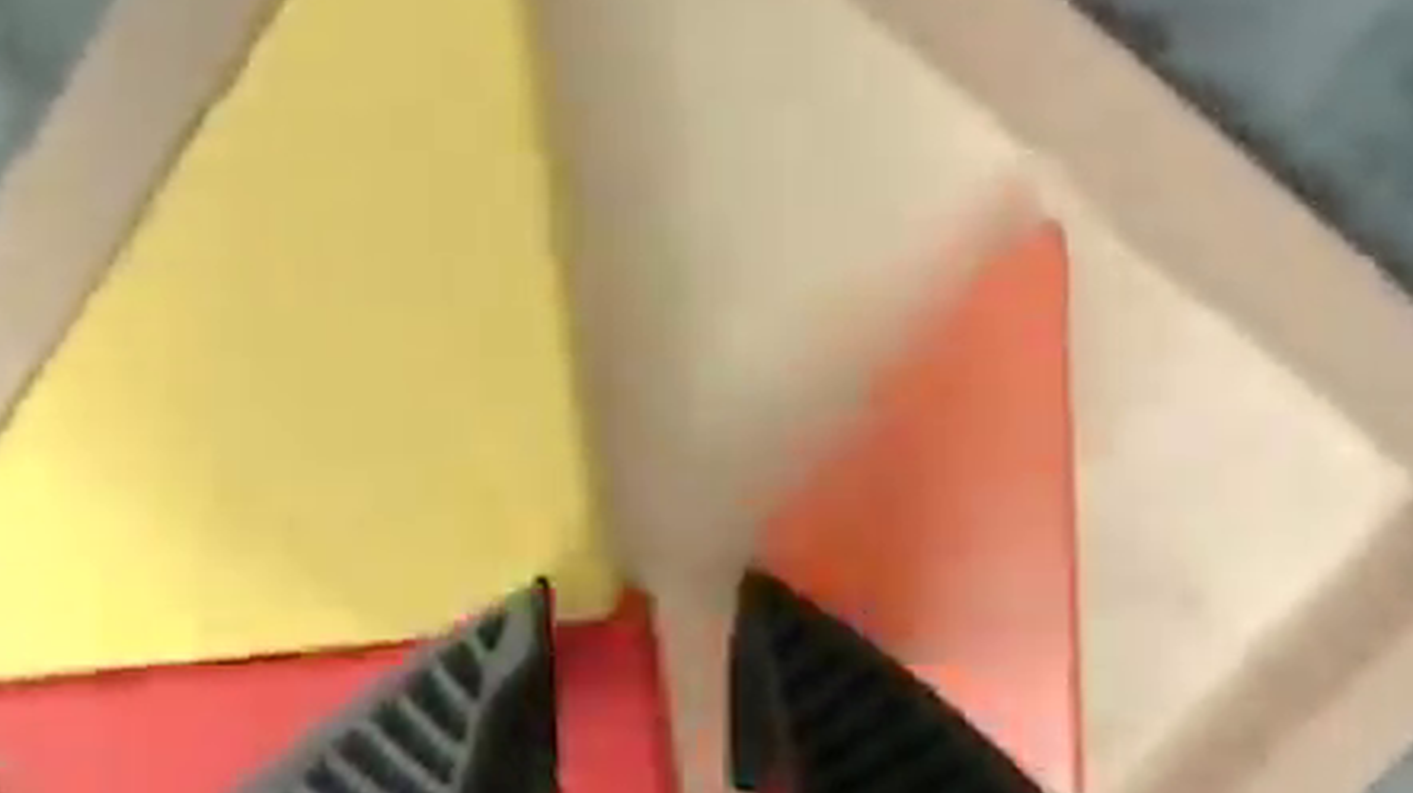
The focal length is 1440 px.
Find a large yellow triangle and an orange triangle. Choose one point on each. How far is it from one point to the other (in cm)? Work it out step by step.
Large yellow triangle: at (302, 430), depth ≈ 11.6 cm
Orange triangle: at (935, 538), depth ≈ 12.4 cm
Offset in the image plane ≈ 5.3 cm
Depth offset = 12.4 - 11.6 = 0.8 cm
Total distance = √(offset in the image plane² + depth offset²) = √(5.3² + 0.8²) = 5.4 cm
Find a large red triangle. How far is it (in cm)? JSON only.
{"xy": [94, 765], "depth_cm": 13.0}
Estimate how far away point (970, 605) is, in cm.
12.6
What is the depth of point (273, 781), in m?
0.100
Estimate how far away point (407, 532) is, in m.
0.119
